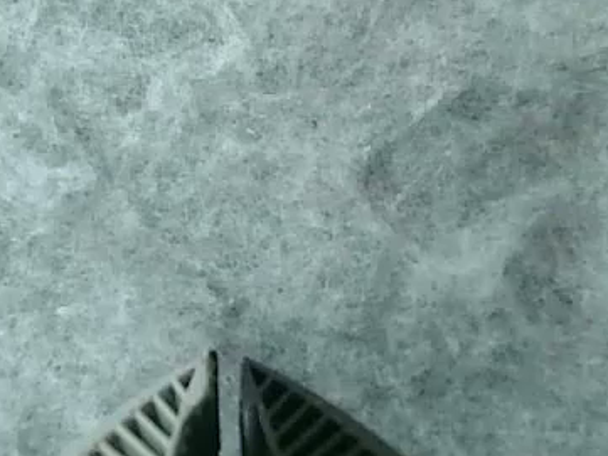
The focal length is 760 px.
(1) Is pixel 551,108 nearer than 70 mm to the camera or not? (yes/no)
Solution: no
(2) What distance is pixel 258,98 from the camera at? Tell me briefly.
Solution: Its depth is about 156 mm.
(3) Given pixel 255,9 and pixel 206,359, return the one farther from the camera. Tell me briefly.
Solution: Pixel 255,9 is more distant.
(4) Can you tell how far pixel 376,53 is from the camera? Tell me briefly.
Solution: The depth is 158 mm.
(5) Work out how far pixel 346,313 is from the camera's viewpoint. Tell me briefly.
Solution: I'd estimate 143 mm.
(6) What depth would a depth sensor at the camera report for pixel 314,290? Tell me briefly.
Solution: The camera is 144 mm from pixel 314,290.
